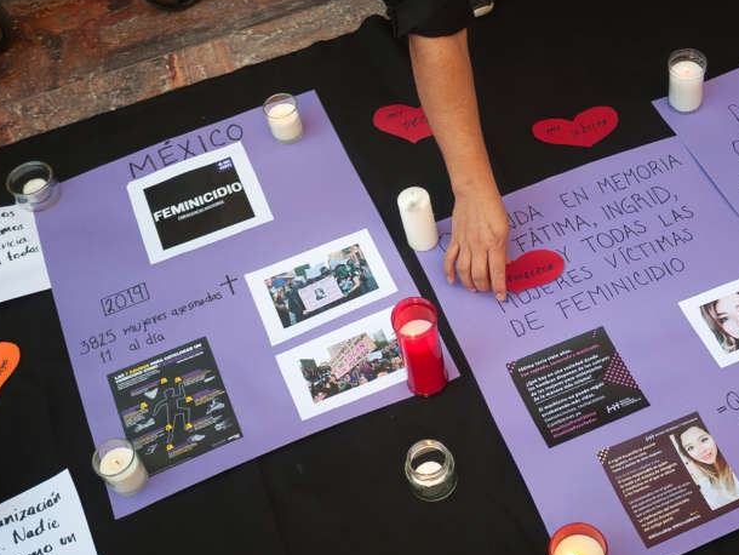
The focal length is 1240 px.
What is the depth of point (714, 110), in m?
1.926
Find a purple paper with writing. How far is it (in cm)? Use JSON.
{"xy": [659, 365], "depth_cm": 166.0}
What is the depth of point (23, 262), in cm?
184.0
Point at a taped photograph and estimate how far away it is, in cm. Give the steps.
Pixel: (318, 285)
Edge pixels: (257, 310), (382, 259)
Size in the image = √((382 − 257)² + (310 − 259)²) = 135 px
Physical size ≈ 19.2 cm
Distance = focal length × physical size / size in the image = 1240 × 19.2 / 135 = 176.4 cm
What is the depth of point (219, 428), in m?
1.652
